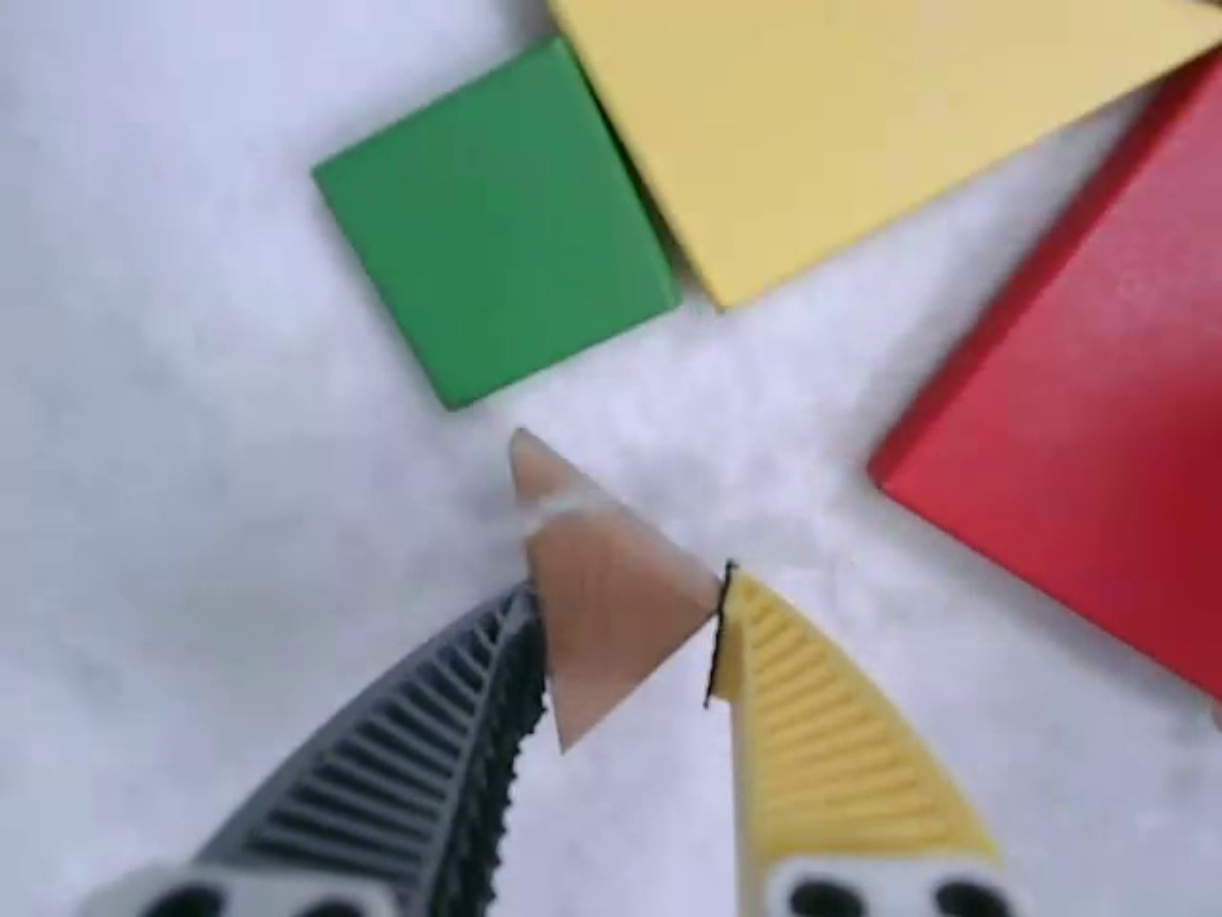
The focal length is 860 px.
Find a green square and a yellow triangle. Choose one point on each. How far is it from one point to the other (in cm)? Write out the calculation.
Green square: at (489, 211), depth ≈ 10.9 cm
Yellow triangle: at (787, 125), depth ≈ 10.6 cm
Offset across the image ≈ 3.8 cm
Depth offset = 10.9 − 10.6 = 0.3 cm
Total distance = √(offset across the image² + depth offset²) = √(3.8² + 0.3²) = 3.8 cm
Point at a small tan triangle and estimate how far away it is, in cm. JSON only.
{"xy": [625, 597], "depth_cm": 11.5}
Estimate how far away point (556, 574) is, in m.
0.114
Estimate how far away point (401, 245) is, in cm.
11.0
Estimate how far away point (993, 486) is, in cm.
12.0
